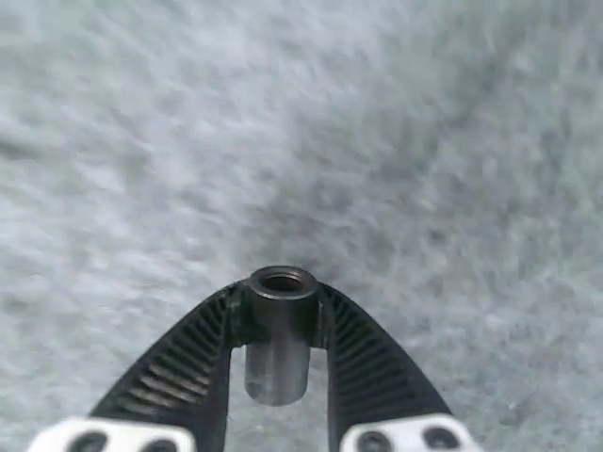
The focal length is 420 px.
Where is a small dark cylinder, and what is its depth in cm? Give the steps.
Pixel: (281, 305)
Edge pixels: (280, 405), (283, 267)
Size in the image = √((283 - 280)² + (405 - 267)²) = 138 px
Actual size ≈ 3.9 cm
Depth = focal length · actual size / size in the image = 420 · 3.9 / 138 = 11.9 cm
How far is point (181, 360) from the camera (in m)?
0.093
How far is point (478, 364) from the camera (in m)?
0.141
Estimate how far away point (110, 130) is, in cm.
11.7
